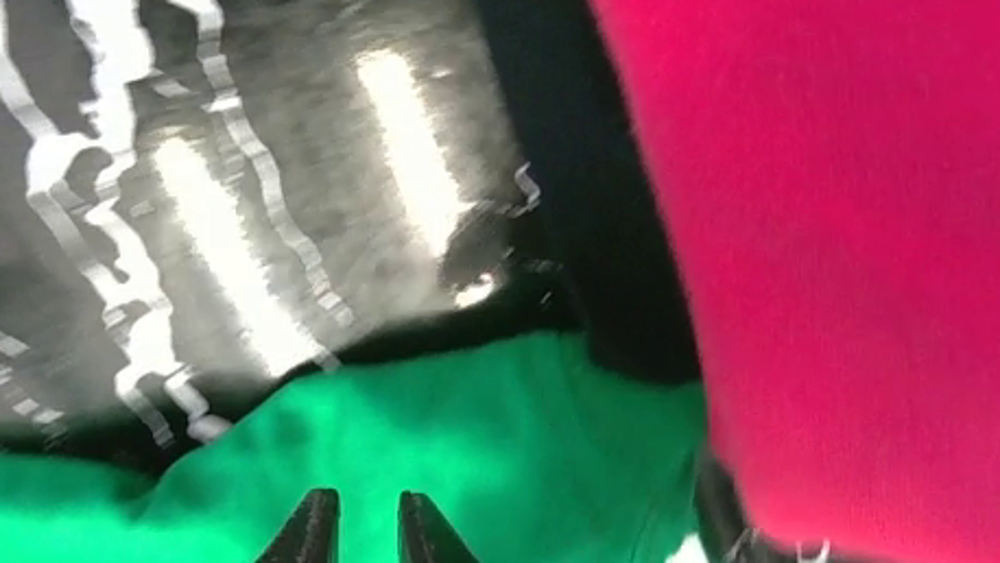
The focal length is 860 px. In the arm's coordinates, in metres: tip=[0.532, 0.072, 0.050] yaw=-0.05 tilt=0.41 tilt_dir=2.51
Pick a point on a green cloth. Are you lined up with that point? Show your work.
Green cloth: at (557, 463)
Spot straight below the gripper: (418, 407)
Offset right in the picture: about 0.028 m
Offset up in the picture: about -0.004 m
Picture right, in the arm's axes = (cos(yaw), sin(yaw)) = (cos(-0.05), sin(-0.05)) = (0.999, -0.050)
Picture up, in the arm's axes = (-sin(yaw), cos(yaw)) = (0.050, 0.999)
Move = offset right * picture right + offset up * picture up = 0.028 * (0.999, -0.050) + (-0.004) * (0.050, 0.999) = (0.028, -0.005) m
Target = tip + move = (0.532, 0.072) + (0.028, -0.005) = (0.560, 0.067) m
Length of the move = sqrt(0.028^2 + (-0.005)^2) = 0.028 m
Lined up (within 0.02 m)? 0.028 >= 0.02, so no
